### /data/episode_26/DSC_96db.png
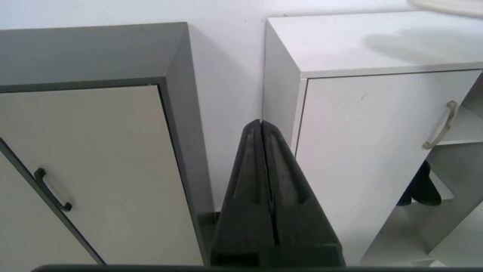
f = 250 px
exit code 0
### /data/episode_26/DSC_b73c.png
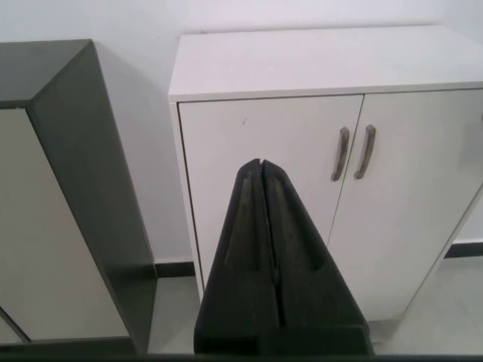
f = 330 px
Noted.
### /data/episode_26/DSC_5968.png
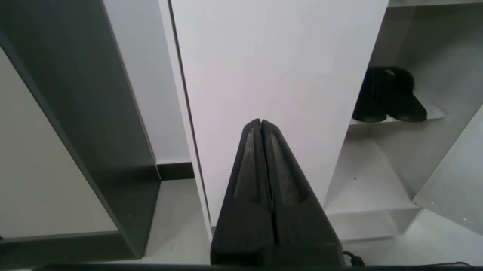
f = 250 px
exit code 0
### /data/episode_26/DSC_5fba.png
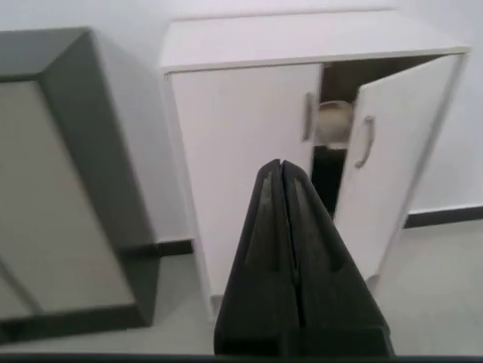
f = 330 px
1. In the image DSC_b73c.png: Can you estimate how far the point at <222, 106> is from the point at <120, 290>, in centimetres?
I get 48.0 cm.
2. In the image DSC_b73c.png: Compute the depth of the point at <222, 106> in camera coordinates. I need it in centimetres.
It's roughly 40.7 cm from the lens.
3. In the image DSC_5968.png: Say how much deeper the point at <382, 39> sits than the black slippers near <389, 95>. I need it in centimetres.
Depth difference is 8.2 cm.
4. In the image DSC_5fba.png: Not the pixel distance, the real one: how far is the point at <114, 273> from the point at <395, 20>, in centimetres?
Straight line: 80.3 cm.
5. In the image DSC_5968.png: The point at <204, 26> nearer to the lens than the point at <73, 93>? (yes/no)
Yes.
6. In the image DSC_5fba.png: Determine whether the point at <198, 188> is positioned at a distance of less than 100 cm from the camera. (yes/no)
Yes.
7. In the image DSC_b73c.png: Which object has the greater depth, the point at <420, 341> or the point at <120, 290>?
The point at <420, 341> lies farther out.
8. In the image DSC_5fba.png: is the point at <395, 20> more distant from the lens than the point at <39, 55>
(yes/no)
Yes.
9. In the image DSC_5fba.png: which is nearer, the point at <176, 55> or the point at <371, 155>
The point at <176, 55> is closer to the camera.
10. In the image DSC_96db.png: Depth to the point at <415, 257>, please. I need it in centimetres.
Roughly 69.5 cm from the viewpoint.
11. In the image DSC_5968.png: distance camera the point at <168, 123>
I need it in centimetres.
Its depth is about 64.7 cm.
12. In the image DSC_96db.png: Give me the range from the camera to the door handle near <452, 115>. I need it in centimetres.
35.6 cm, roughly.
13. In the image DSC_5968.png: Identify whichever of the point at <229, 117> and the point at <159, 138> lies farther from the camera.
The point at <159, 138> is the more distant one.
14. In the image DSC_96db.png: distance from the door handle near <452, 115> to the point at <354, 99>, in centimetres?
roughly 15.8 cm
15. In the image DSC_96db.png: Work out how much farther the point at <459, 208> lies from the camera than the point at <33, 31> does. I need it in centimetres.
13.5 cm, approximately.
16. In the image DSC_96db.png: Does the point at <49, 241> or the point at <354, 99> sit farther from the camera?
The point at <49, 241>.
